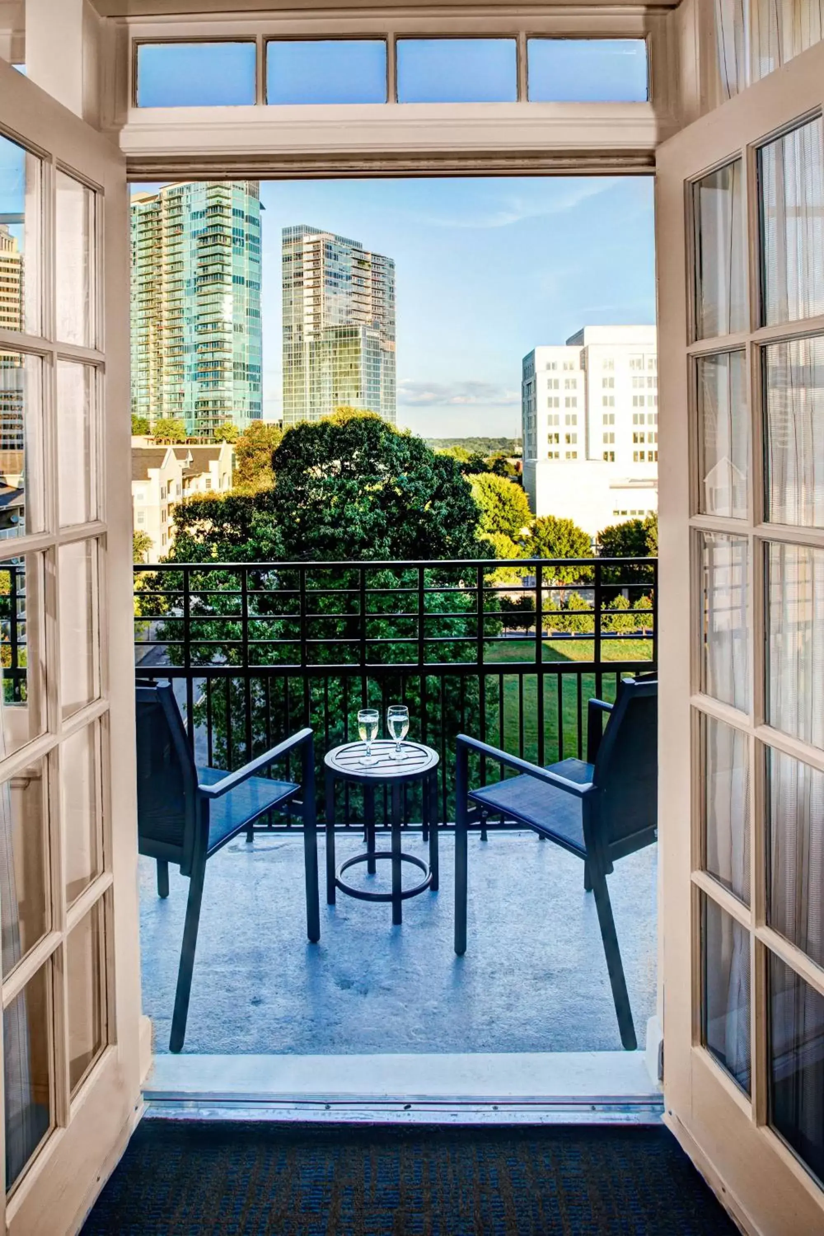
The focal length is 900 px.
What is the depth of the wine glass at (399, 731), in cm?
306.6
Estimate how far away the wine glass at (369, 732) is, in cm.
305.1
